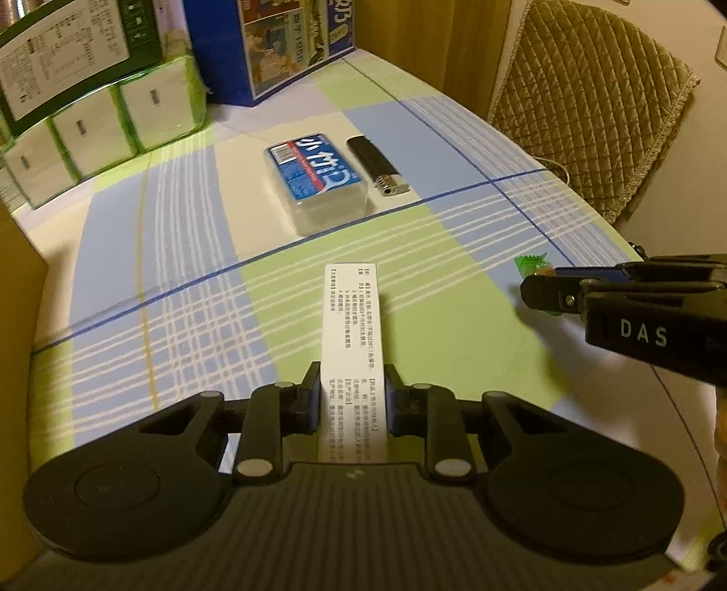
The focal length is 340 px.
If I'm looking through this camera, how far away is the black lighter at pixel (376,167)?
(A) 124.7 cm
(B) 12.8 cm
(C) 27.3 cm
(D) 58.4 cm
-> C
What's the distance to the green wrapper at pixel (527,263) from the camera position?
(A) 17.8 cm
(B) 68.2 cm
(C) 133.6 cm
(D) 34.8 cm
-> A
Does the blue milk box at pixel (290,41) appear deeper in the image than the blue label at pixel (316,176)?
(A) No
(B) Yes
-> B
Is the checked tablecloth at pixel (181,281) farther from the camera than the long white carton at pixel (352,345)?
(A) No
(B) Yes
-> B
